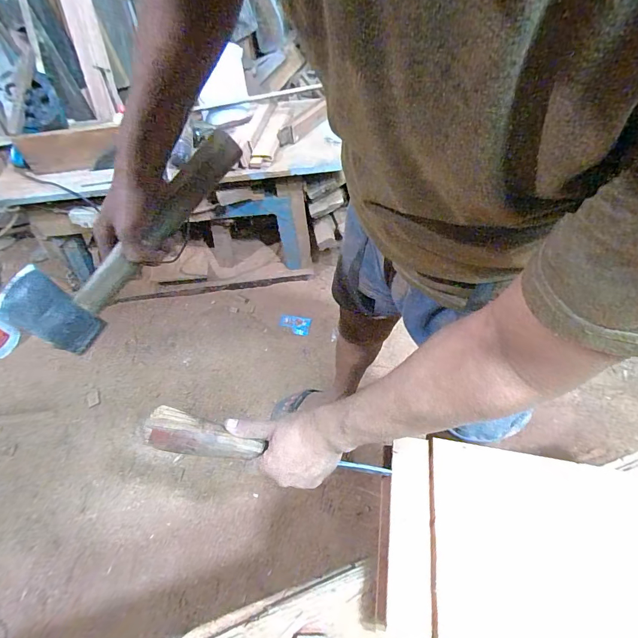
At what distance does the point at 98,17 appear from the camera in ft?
4.865

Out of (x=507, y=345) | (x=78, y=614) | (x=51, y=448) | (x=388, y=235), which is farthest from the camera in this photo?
(x=51, y=448)

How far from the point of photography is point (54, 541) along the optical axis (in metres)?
1.058

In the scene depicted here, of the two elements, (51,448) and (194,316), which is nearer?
(51,448)

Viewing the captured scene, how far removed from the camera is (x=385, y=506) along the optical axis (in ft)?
1.662

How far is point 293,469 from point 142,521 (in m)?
0.869

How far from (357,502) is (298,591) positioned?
0.667 meters

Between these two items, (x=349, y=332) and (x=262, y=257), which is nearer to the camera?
(x=349, y=332)

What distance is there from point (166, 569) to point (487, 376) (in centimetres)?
109.7

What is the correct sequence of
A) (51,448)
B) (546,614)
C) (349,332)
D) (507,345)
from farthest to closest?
(51,448) > (349,332) > (546,614) > (507,345)

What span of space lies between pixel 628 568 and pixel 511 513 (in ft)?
0.517

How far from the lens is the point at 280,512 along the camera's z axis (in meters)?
1.080

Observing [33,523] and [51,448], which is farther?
[51,448]

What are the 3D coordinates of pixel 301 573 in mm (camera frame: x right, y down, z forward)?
(-47, 672, 993)

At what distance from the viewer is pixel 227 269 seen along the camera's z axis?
4.947ft

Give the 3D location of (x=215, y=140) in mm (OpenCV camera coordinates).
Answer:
(-335, -575, 1214)

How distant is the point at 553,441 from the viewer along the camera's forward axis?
124.5cm

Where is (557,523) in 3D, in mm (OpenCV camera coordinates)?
(341, 292, 537)

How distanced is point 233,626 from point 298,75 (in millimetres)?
1949

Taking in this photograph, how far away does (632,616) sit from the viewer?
47.1 cm

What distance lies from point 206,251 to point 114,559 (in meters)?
1.029

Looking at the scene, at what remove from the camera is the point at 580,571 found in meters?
0.496

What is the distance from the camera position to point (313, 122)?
1.262 meters
